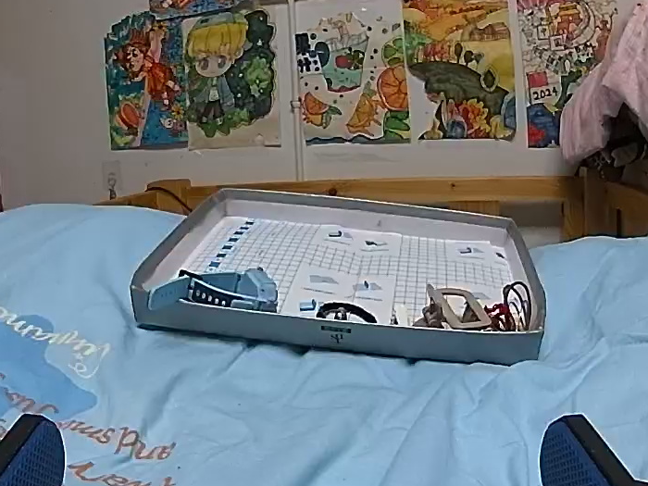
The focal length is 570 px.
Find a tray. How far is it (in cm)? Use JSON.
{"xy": [423, 232], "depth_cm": 65.1}
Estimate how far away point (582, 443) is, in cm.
9.0
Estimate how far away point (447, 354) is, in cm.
43.0
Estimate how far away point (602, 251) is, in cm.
55.1
